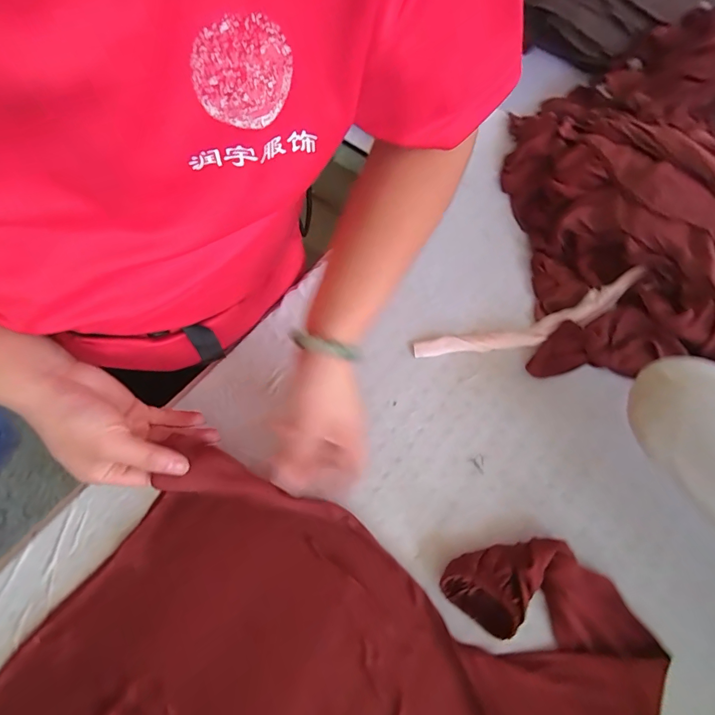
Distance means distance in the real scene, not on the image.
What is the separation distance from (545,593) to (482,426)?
177mm

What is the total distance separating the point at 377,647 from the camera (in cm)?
36.3

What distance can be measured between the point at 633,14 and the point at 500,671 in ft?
4.19

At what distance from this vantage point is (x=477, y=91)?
282 mm

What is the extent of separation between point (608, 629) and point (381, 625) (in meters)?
0.22

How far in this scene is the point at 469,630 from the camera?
0.37 m

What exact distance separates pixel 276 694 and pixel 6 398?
1.100 ft

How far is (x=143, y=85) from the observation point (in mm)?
179

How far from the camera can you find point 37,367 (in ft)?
1.02

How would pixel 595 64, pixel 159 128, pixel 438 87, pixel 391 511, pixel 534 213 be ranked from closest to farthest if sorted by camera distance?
pixel 159 128 → pixel 438 87 → pixel 391 511 → pixel 534 213 → pixel 595 64

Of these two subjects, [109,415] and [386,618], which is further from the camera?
[386,618]

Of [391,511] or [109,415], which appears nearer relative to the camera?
[109,415]

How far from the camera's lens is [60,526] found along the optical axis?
0.40 meters

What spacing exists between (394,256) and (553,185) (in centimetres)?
35.2

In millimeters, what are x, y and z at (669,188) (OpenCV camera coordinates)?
(401, -217, 491)

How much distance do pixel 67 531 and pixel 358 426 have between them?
0.32 metres

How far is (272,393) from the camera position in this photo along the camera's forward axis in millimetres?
459

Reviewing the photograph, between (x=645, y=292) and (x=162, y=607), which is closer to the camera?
(x=162, y=607)

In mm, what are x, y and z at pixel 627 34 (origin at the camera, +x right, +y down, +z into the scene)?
(611, -728, 871)

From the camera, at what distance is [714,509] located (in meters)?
0.32

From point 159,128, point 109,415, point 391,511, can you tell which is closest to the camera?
point 159,128

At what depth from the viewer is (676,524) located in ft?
1.34

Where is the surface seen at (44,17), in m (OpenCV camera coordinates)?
(-0.116, -0.126, 0.150)
